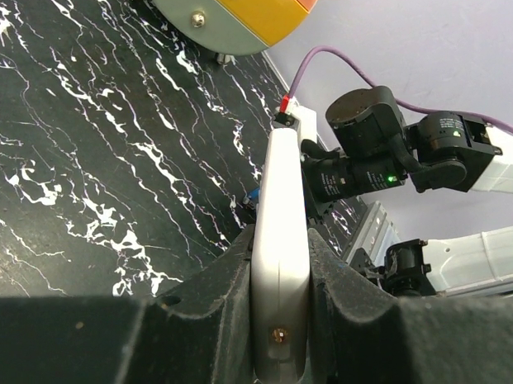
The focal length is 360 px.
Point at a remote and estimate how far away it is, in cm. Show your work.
Location: (280, 227)
Edges: (252, 255), (309, 256)
Apparent size = sqrt((309 - 252)**2 + (256 - 255)**2) = 57 px
Physical size ~ 1.6 cm
Distance = focal length * physical size / apparent size = 360 * 1.6 / 57 = 10.1 cm
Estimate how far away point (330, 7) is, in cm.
71.6
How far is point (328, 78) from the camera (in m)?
0.782
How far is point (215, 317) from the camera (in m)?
0.064
